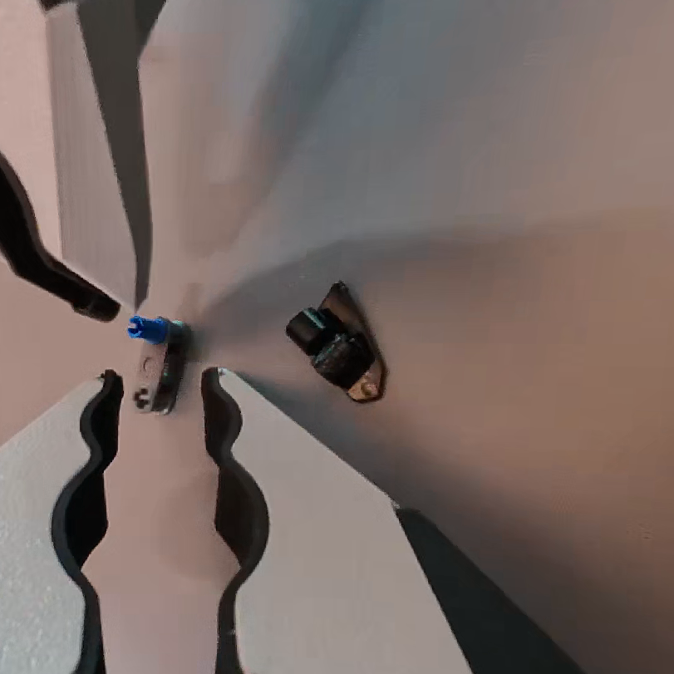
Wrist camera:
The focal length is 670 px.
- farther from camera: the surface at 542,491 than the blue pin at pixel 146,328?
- nope
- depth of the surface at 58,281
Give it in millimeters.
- about 127 millimeters
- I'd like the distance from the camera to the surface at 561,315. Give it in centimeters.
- about 12.6 centimeters
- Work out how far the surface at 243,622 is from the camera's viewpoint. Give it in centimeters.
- about 7.2 centimeters
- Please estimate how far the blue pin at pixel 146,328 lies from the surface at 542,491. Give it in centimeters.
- about 8.4 centimeters
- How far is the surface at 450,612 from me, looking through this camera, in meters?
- about 0.080 meters
